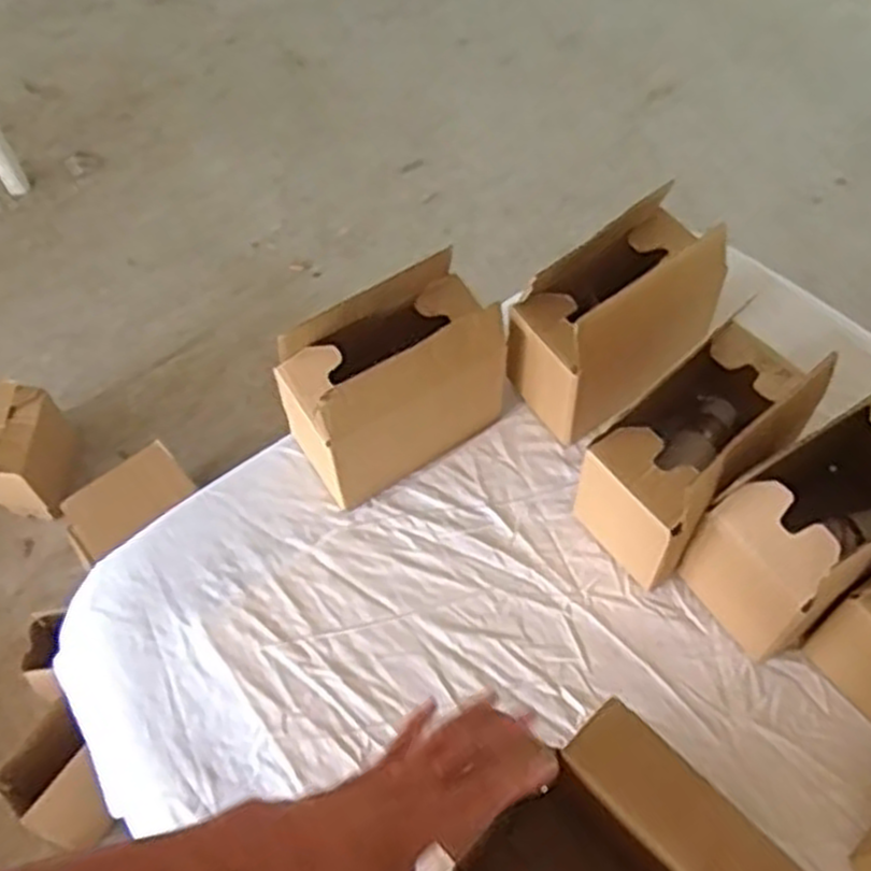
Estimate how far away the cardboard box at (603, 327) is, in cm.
74.3
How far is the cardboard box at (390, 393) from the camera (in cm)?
72.8
